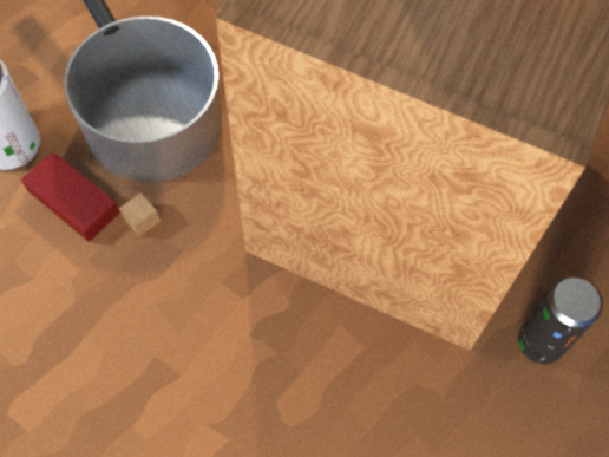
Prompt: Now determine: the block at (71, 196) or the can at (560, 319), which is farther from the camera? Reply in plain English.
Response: The block, I'd say.

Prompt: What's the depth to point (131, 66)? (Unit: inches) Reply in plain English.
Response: Roughly 42.1 inches.

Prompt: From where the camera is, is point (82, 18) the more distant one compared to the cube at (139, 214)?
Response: Yep

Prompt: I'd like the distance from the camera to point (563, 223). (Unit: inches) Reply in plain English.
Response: Point (563, 223) sits about 39.3 inches away.

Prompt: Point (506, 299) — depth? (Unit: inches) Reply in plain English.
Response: 37.7 inches or so.

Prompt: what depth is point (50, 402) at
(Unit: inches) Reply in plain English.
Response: Roughly 35.6 inches.

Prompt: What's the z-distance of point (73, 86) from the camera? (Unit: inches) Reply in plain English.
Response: Depth: 38.9 inches.

